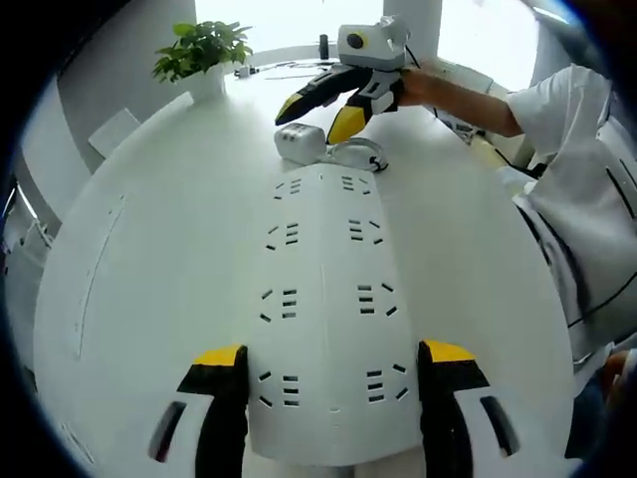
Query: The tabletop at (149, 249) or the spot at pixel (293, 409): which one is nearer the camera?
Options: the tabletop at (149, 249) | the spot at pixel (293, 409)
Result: the spot at pixel (293, 409)
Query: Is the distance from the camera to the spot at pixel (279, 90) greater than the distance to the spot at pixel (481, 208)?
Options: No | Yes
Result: Yes
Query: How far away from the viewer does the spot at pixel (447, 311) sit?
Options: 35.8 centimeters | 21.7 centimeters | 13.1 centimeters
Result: 13.1 centimeters
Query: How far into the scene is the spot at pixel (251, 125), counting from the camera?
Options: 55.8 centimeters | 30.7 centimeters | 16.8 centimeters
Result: 30.7 centimeters
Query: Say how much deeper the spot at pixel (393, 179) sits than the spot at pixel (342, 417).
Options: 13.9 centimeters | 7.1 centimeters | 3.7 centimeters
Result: 13.9 centimeters
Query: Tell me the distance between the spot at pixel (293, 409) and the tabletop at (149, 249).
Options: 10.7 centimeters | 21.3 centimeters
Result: 21.3 centimeters
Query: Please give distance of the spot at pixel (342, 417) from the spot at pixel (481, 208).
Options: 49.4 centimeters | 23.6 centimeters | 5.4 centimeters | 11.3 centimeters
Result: 23.6 centimeters
